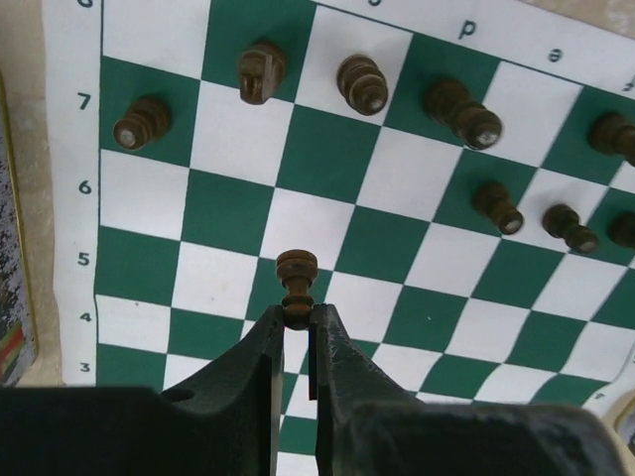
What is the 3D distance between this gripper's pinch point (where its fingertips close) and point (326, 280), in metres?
0.065

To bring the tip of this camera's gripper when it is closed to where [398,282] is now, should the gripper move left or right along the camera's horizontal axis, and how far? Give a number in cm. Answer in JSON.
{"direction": "right", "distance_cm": 4.5}

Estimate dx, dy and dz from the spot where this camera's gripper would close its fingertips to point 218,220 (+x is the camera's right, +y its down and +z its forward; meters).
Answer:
(-0.041, -0.034, 0.047)

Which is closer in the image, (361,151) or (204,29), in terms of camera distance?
(204,29)

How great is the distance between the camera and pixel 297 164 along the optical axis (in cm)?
18.3

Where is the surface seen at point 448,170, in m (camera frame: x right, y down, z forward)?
(0.058, -0.030, 0.186)

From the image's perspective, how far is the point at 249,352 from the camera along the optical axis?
9.7 cm

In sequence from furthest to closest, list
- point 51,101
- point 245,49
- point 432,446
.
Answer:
point 51,101, point 245,49, point 432,446

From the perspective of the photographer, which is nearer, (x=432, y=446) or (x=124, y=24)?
(x=432, y=446)

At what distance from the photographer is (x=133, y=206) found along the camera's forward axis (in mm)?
191

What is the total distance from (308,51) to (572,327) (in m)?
0.203

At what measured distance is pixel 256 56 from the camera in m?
0.132

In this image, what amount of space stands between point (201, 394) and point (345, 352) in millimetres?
36

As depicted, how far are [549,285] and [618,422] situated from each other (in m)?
0.138

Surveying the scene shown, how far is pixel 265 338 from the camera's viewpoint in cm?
10.6

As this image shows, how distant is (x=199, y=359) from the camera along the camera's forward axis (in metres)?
0.237

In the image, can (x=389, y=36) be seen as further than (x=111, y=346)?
No

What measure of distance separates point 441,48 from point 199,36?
91mm

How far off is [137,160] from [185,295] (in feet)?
0.232

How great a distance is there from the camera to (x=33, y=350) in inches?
8.89

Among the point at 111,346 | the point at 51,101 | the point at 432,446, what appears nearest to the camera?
the point at 432,446

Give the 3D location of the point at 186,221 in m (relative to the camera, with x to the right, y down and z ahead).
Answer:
(-0.060, -0.007, 0.195)

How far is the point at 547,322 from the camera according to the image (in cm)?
23.0

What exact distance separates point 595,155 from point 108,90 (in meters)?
0.206

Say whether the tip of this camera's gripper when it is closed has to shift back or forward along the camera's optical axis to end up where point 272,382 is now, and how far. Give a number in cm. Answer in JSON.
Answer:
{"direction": "back", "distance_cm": 6.8}

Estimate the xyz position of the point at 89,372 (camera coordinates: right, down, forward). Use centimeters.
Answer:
(-12.8, 7.5, 24.0)

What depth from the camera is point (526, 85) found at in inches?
6.65
